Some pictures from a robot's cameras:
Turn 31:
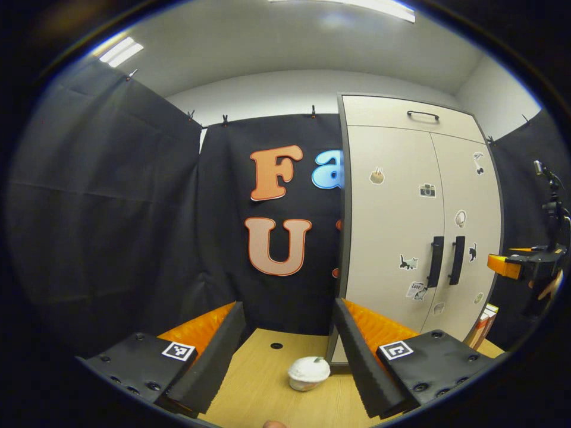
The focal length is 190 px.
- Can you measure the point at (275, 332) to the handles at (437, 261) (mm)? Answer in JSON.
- {"result_mm": 984}
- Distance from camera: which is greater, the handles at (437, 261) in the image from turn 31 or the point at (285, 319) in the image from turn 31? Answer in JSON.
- {"result": "point at (285, 319) in the image from turn 31"}
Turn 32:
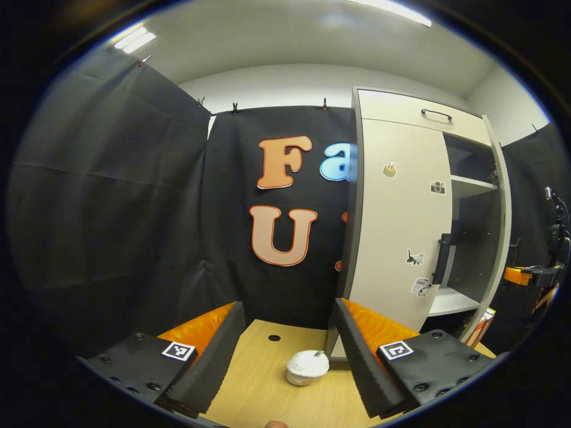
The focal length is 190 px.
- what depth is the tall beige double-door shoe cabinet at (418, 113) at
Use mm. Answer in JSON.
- {"result_mm": 389}
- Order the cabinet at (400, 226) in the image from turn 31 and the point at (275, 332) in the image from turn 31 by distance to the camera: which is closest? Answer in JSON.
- {"result": "cabinet at (400, 226) in the image from turn 31"}
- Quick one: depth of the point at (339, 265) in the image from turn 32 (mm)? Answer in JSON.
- {"result_mm": 914}
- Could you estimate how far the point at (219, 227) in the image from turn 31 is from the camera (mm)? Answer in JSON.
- {"result_mm": 1005}
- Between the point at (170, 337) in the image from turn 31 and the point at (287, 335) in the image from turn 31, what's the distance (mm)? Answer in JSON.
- {"result_mm": 1079}
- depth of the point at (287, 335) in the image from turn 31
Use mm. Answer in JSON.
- {"result_mm": 886}
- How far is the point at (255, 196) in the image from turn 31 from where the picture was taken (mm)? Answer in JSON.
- {"result_mm": 1004}
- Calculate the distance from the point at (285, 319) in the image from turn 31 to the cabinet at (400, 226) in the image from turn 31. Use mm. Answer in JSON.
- {"result_mm": 897}
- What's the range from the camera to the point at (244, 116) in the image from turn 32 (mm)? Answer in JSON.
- {"result_mm": 1015}
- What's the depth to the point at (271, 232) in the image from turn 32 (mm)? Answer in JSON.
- {"result_mm": 978}
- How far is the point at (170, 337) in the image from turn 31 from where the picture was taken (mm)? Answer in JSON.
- {"result_mm": 76}
